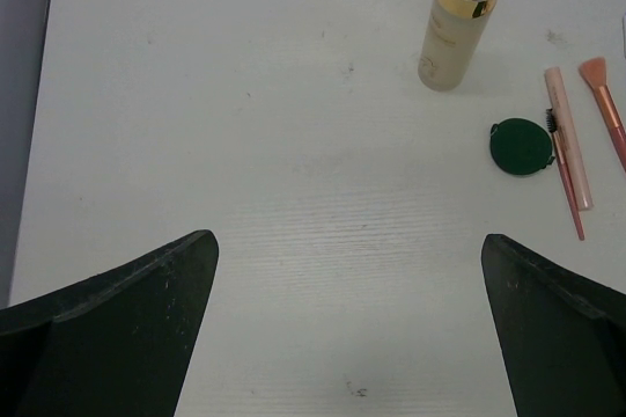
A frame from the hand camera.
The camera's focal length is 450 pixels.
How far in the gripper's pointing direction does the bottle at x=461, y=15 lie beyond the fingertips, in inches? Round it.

8

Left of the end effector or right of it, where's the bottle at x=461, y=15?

right

